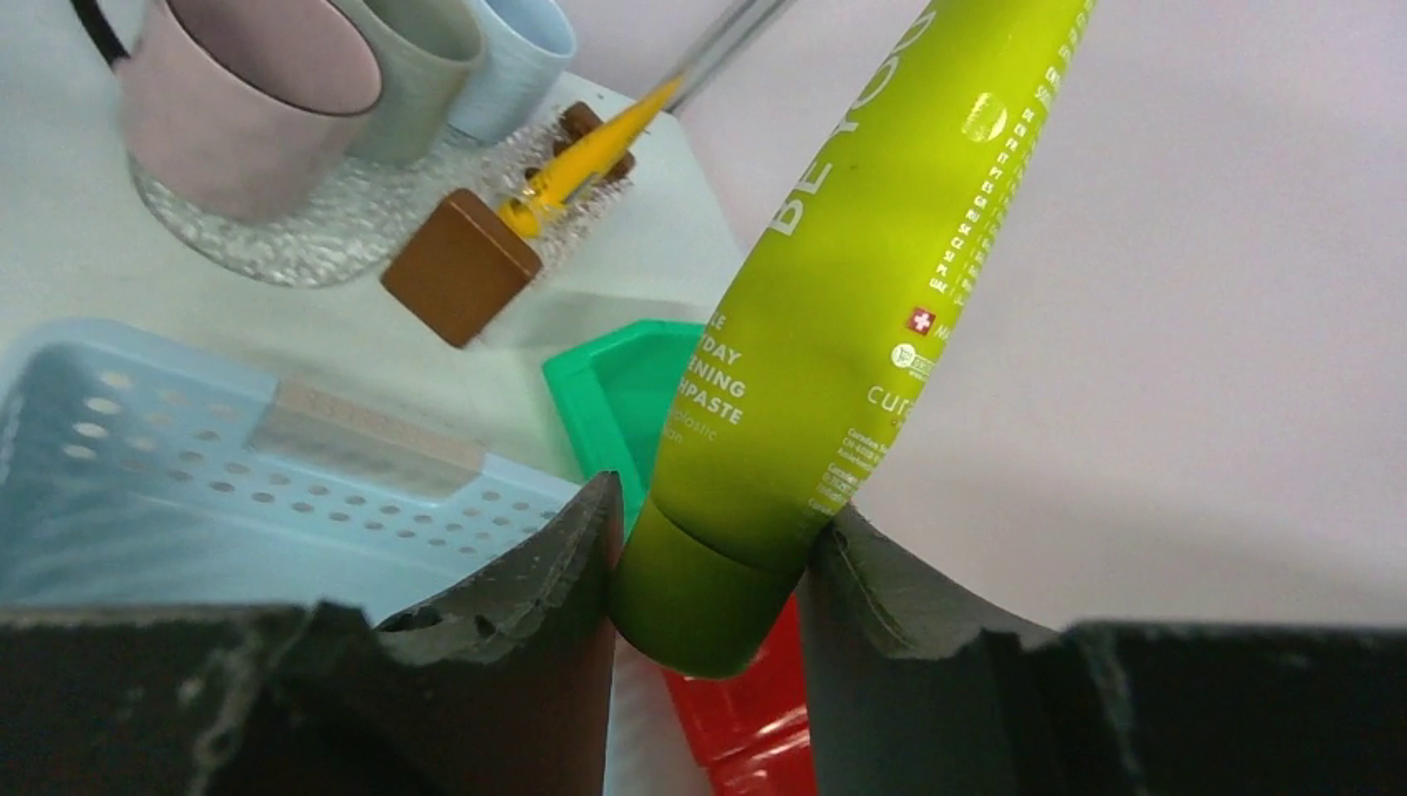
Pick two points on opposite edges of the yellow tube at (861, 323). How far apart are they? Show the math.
True span ≈ 3.1 cm
Opposite edges: (746, 263), (933, 362)
Span in the image = √((933 − 746)² + (362 − 263)²) = 212 px
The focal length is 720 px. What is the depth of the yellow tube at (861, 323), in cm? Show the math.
Distance from the camera = focal length × true span ÷ span in the image = 720 × 3.1 ÷ 212 = 10.5 cm
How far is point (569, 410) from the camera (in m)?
0.417
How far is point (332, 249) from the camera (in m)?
0.384
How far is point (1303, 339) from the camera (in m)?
0.506
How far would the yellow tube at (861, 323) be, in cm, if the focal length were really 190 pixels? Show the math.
Distance from the camera = focal length × true span ÷ span in the image = 190 × 3.1 ÷ 212 = 2.8 cm
